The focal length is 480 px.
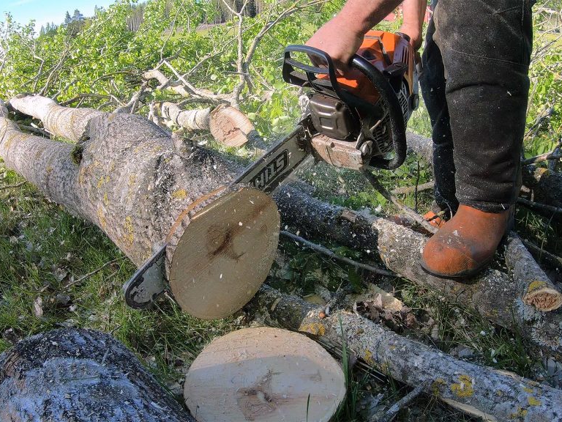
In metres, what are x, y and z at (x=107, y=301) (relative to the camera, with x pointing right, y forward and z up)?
(-0.89, 2.46, -0.46)

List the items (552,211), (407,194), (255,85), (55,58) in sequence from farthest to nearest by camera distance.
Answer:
1. (55,58)
2. (255,85)
3. (407,194)
4. (552,211)

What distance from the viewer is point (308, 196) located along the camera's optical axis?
2810 millimetres

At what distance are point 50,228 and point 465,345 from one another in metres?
2.69

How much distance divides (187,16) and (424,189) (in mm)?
4110

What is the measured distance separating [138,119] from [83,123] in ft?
4.76

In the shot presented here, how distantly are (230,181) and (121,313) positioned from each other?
2.64 ft

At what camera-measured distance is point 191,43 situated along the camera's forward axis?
17.1ft

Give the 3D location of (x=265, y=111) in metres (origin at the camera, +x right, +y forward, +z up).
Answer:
(-0.12, 3.67, 0.76)

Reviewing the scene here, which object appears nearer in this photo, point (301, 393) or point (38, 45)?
point (301, 393)

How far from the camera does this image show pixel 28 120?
218 inches

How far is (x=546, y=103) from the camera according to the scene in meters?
3.81

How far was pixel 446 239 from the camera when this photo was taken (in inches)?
75.1

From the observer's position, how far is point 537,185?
260cm

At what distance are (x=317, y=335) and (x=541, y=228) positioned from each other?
148 cm

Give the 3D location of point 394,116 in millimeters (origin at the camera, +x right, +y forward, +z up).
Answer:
(487, 2040, 405)

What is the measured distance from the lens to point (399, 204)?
8.15 ft

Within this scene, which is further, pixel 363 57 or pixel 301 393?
pixel 363 57

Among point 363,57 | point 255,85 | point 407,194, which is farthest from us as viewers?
point 255,85

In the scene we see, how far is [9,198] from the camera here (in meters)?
3.96

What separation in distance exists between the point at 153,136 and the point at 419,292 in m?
1.54

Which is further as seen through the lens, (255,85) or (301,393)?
(255,85)

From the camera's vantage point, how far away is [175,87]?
438 centimetres
